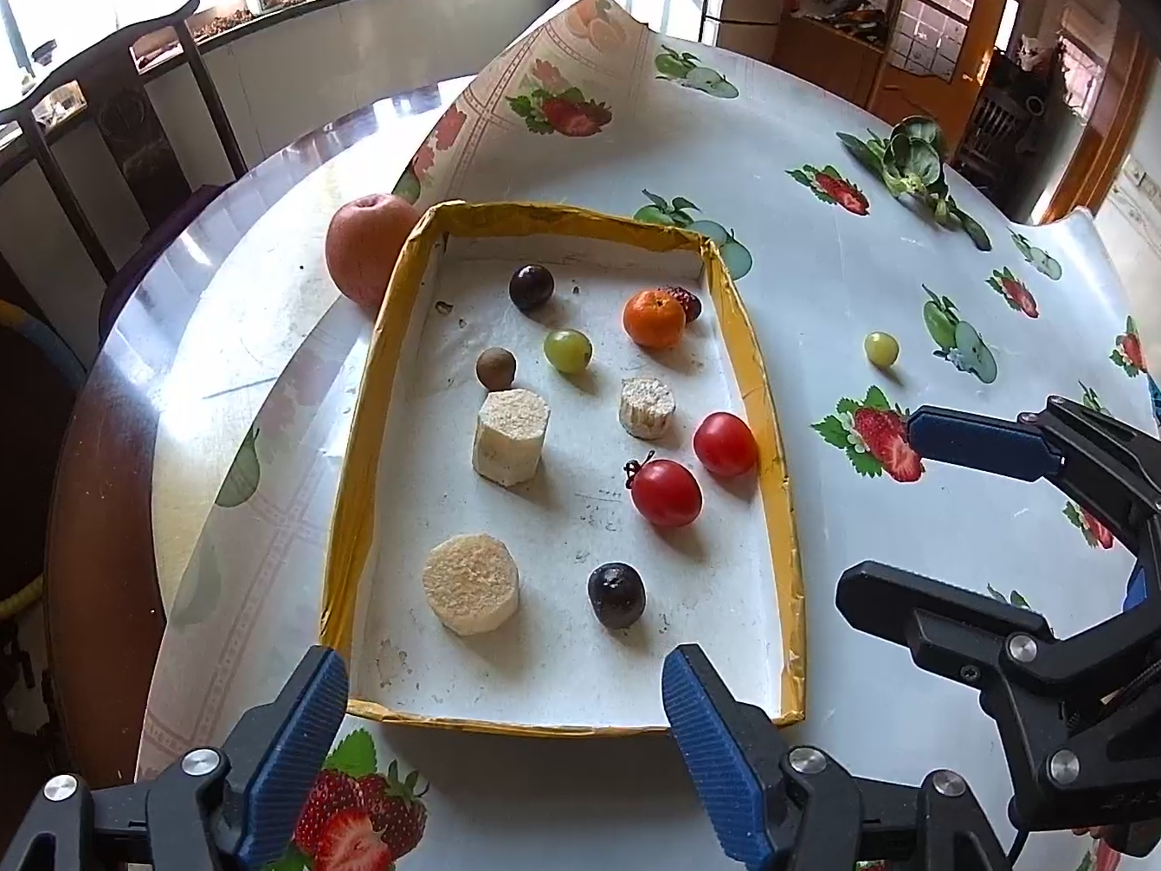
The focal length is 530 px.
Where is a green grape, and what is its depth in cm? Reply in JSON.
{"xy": [568, 350], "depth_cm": 27.5}
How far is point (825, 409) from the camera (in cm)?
28.2
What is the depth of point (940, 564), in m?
0.23
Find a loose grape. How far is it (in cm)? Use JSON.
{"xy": [880, 349], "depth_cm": 28.7}
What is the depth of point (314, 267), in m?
0.40
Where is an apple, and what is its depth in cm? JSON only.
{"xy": [367, 248], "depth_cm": 28.3}
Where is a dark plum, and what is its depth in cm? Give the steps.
Position in the image: (615, 594)
Opposite edges: (609, 562), (626, 629)
Size in pixels = sqrt((626 - 609)^2 + (629 - 562)^2) = 69 px
Physical size ≈ 2.9 cm
Distance = focal length * physical size / size in pixels = 530 * 2.9 / 69 = 22.3 cm
